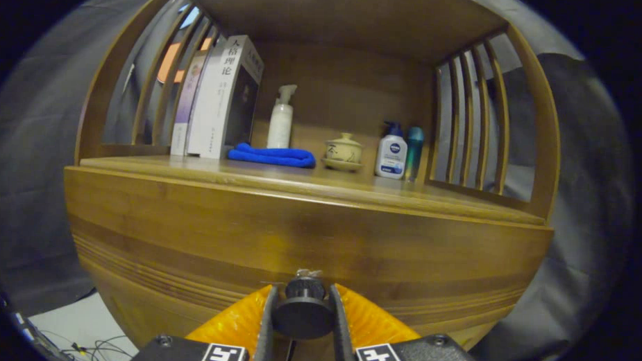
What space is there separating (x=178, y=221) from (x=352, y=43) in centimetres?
56.8

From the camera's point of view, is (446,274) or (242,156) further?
(242,156)

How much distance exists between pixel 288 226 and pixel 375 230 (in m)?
0.05

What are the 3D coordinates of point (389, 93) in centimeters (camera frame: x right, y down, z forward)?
(16.6, -24.4, 48.7)

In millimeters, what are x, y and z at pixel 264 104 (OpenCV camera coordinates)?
(-126, -205, 479)

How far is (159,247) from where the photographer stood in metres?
0.12

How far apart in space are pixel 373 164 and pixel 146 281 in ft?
1.58

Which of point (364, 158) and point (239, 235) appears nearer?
point (239, 235)

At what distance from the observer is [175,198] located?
0.12 meters

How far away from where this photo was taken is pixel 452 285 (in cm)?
13.7

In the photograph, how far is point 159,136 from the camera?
0.30m

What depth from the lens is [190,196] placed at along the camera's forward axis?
124 mm

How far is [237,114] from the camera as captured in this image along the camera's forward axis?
1.221 feet

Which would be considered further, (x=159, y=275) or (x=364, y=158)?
(x=364, y=158)

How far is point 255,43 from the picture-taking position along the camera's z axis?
45.8 centimetres

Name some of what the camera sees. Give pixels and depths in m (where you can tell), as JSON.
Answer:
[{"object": "white lotion bottle", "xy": [391, 152], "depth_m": 0.465}, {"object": "white pump bottle", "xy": [281, 118], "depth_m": 0.438}, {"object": "round dark knob", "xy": [302, 312], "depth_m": 0.092}, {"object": "small lidded ceramic pot", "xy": [343, 151], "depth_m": 0.418}, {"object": "wooden countertop", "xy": [342, 187]}, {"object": "folded blue cloth", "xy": [273, 155], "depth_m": 0.350}]

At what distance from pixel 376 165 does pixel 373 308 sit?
16.29 inches

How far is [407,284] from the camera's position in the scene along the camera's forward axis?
0.13 metres
